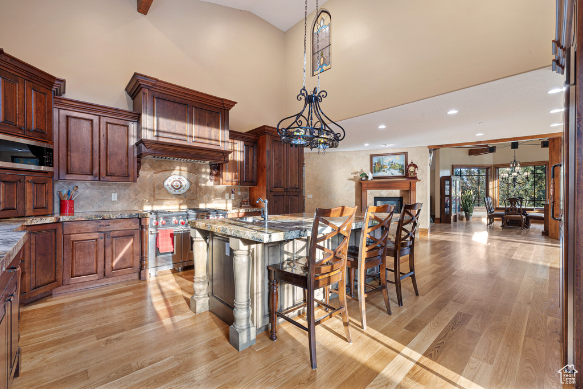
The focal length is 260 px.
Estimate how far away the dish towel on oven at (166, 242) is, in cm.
367.8
